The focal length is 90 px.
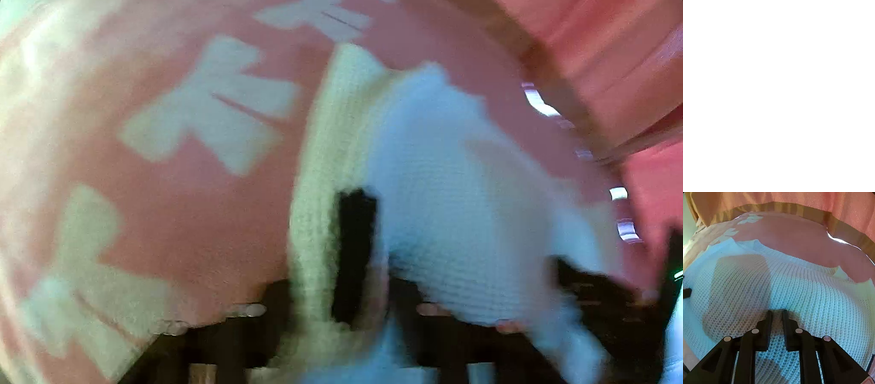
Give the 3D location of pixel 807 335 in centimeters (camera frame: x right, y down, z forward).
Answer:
(2.5, 4.1, 6.9)

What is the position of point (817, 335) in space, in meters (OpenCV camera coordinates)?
(0.049, 0.060, 0.097)

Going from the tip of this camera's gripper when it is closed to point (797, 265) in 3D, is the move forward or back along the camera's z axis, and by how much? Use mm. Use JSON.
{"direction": "forward", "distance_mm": 33}

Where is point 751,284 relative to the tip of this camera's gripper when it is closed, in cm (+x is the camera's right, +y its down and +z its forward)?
(-4.1, -4.6, 0.0)

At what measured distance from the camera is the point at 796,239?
22.5cm

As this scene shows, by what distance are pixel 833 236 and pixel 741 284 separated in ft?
1.068

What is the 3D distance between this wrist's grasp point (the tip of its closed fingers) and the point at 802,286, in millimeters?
54

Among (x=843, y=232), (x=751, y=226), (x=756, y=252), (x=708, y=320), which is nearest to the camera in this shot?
(x=708, y=320)

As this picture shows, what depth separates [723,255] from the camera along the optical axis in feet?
0.535

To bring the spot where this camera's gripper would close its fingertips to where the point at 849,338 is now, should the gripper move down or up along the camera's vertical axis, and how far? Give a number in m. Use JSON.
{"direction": "down", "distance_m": 0.034}

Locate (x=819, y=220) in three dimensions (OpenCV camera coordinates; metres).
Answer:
(0.160, -0.271, 0.265)

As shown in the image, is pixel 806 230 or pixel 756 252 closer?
pixel 756 252

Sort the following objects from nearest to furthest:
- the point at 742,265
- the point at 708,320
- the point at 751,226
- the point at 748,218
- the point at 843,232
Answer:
the point at 708,320 → the point at 742,265 → the point at 843,232 → the point at 751,226 → the point at 748,218

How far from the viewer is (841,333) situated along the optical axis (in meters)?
0.095

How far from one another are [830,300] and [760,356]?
12.1 centimetres

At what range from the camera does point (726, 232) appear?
0.260 metres

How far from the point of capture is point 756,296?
0.402 feet

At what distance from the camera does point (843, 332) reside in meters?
0.095

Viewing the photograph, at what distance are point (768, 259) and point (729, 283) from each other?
0.272ft

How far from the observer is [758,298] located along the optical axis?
0.121m

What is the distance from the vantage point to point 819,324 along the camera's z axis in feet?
0.342

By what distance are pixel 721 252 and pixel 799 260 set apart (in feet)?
0.582

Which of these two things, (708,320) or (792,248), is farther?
(792,248)

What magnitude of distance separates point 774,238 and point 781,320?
0.213 m

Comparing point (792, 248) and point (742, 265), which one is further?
point (792, 248)

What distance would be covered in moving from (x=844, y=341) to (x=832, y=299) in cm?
6.9

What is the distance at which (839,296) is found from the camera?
0.393 ft
